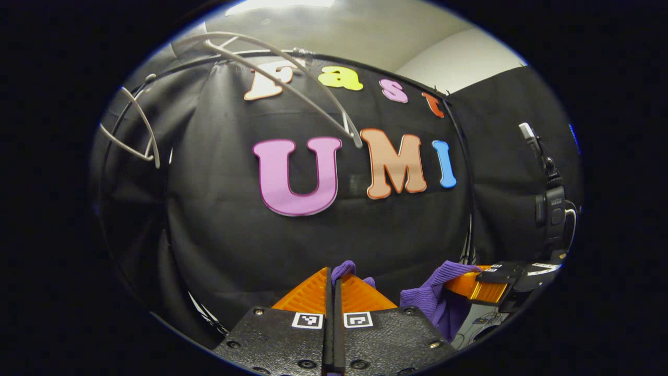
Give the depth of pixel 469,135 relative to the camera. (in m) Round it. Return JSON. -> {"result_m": 0.82}
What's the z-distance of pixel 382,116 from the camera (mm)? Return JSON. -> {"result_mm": 652}
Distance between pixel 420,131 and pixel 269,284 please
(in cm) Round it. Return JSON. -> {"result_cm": 97}
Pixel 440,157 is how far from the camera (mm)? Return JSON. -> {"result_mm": 703}
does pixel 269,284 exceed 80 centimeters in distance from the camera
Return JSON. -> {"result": false}
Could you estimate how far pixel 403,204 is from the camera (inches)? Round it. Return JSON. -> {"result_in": 24}
